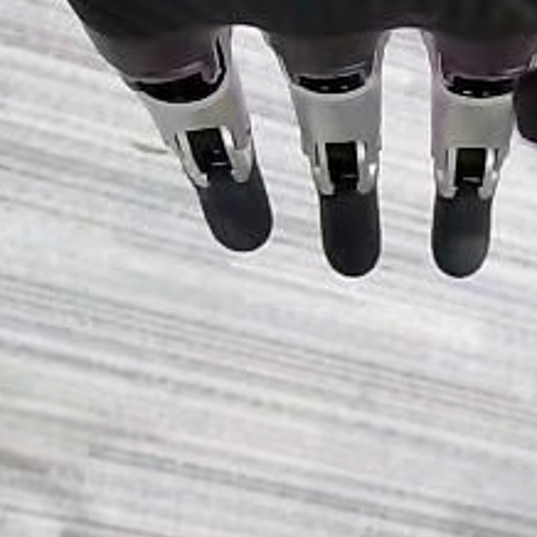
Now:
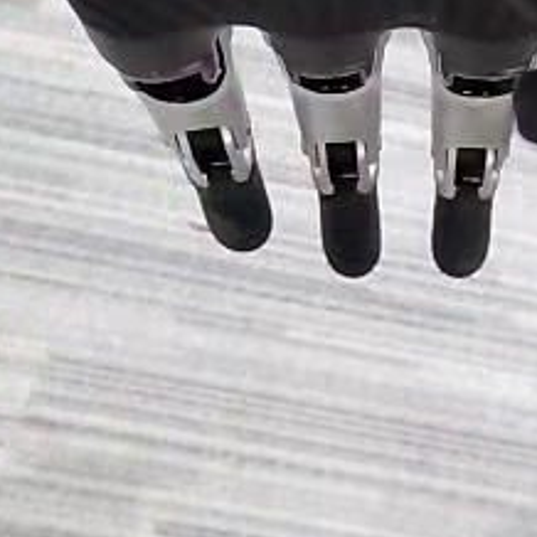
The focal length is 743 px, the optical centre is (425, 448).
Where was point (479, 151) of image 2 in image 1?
on the gripper
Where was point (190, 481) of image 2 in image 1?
[126, 405]
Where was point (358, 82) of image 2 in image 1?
on the gripper
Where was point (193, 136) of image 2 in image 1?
on the gripper
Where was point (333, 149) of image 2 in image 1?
on the gripper
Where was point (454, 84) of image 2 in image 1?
on the gripper
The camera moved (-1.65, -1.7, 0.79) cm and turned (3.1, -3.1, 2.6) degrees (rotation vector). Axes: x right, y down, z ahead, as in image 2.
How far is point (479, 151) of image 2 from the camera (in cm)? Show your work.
Match in image 1: it moves with the camera, so can't triangulate
Estimated depth ≈ 16.1 cm
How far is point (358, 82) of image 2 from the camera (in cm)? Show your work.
Match in image 1: it moves with the camera, so can't triangulate
Estimated depth ≈ 14.3 cm
